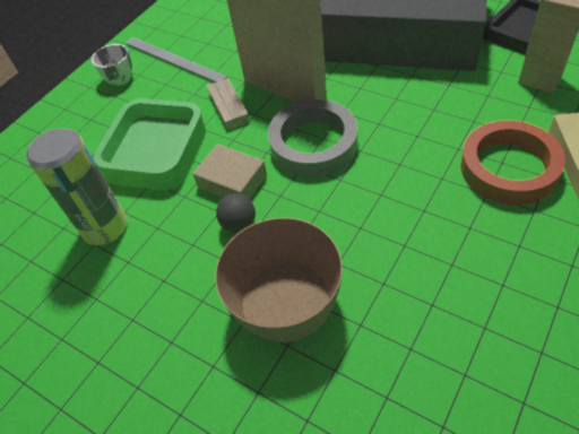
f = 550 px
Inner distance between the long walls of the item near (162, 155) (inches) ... 4
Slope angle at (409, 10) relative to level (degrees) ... 0
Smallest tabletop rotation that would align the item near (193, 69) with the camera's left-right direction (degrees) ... 37
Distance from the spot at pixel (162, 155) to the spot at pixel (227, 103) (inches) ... 4
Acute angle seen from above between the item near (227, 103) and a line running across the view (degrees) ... 68
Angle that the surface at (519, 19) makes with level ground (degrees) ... 0
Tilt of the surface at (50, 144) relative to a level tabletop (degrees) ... 0
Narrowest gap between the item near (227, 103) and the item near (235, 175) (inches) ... 2
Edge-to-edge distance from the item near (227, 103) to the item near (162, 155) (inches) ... 1
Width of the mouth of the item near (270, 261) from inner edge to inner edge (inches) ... 4
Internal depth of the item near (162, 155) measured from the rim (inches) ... 1
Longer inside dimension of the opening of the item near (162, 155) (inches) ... 4
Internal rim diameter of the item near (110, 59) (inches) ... 2
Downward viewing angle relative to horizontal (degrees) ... 52
